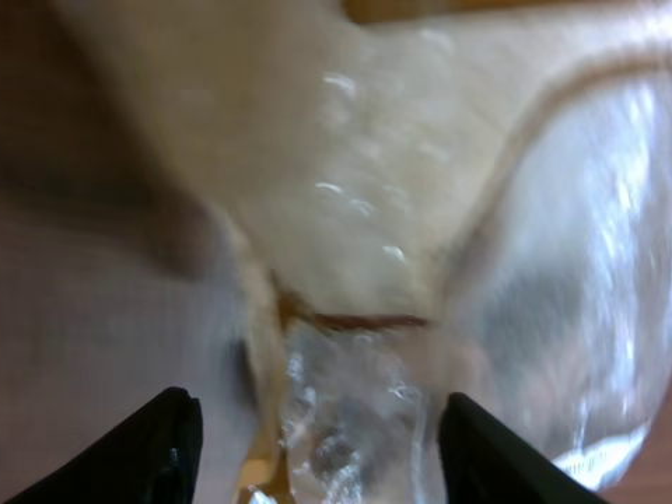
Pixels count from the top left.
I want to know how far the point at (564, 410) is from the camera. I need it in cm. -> Along the camera's viewing axis, the point at (564, 410) is 16.3 cm out.
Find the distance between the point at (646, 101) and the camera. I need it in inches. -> In camera coordinates, the point at (646, 101) has a depth of 4.5 in.
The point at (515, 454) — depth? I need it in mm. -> In this image, the depth of the point at (515, 454) is roughly 68 mm.
